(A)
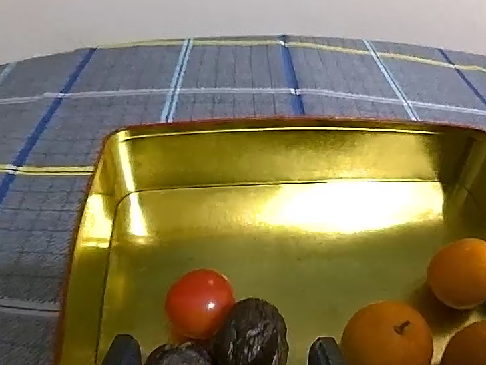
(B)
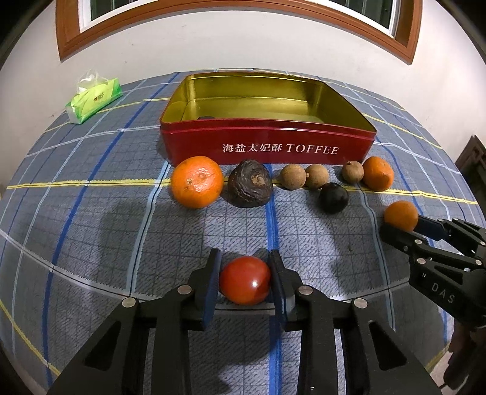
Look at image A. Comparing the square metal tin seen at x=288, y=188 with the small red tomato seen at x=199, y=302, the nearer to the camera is the small red tomato.
